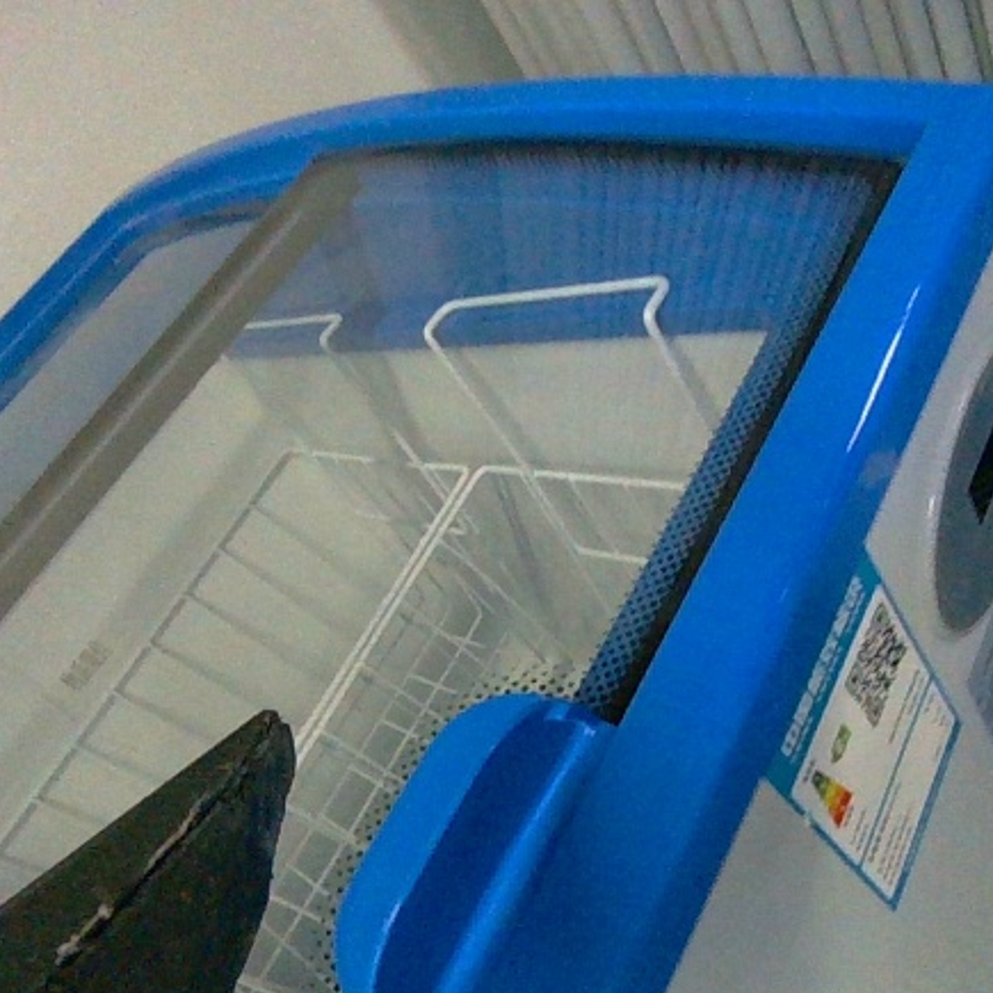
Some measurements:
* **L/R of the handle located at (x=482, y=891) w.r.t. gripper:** left
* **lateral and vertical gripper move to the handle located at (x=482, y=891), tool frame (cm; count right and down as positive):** -2.7, 7.9
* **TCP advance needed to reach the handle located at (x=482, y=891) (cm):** 4.7
